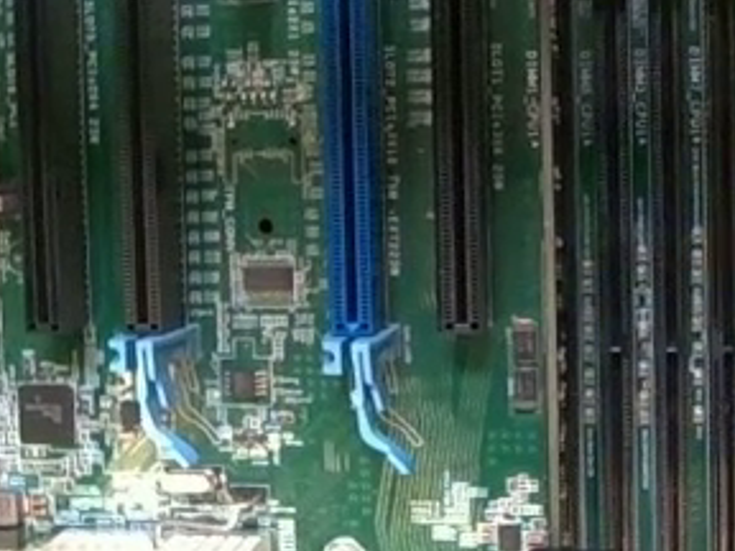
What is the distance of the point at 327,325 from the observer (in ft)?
0.662

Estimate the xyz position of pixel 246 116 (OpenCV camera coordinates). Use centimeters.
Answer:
(-2.4, -3.2, 20.1)

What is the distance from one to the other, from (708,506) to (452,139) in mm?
84

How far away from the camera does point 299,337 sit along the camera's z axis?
0.668 feet

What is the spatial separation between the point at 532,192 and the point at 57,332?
96 millimetres

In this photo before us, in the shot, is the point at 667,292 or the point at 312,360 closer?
the point at 667,292

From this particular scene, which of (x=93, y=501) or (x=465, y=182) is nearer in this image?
(x=465, y=182)

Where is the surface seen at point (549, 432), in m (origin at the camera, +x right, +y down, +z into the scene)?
(0.035, 0.030, 0.191)

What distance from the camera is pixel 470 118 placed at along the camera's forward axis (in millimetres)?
184

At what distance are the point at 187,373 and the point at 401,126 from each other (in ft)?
0.217

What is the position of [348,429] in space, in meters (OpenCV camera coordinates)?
(-0.003, 0.030, 0.203)

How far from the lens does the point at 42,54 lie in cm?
20.1

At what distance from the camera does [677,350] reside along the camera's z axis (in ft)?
0.605

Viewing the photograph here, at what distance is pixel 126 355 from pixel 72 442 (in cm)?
3.2

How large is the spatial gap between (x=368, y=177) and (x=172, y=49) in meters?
0.048

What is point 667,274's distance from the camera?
0.600 feet

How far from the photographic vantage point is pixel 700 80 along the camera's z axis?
0.179 m

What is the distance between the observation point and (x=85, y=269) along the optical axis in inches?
8.28

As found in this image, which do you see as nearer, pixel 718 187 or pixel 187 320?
pixel 718 187

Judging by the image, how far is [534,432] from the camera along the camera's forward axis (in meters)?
0.194

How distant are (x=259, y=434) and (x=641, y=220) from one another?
0.087 meters
